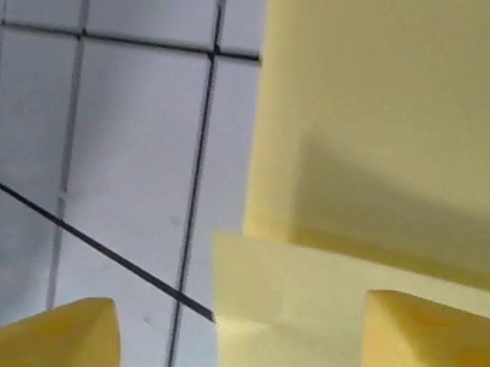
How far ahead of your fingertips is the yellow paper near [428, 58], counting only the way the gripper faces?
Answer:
For the fingertips to be even with the yellow paper near [428, 58], the arm must advance 0.081 m.
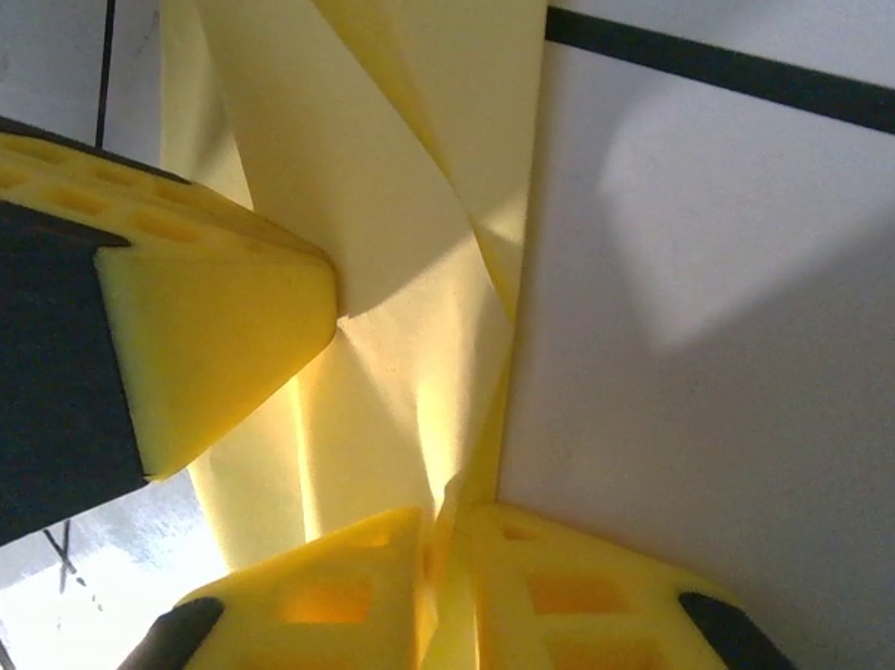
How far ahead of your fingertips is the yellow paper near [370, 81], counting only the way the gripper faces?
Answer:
For the fingertips to be even with the yellow paper near [370, 81], the arm must advance 0.034 m.
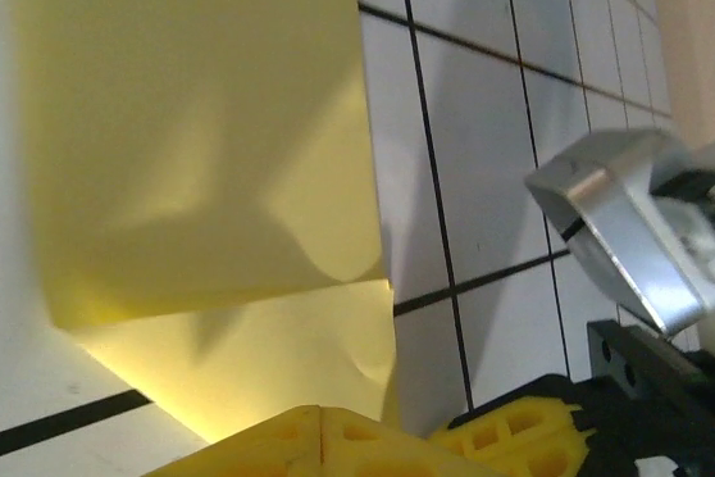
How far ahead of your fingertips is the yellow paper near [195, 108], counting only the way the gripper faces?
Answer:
For the fingertips to be even with the yellow paper near [195, 108], the arm must advance 0.051 m.
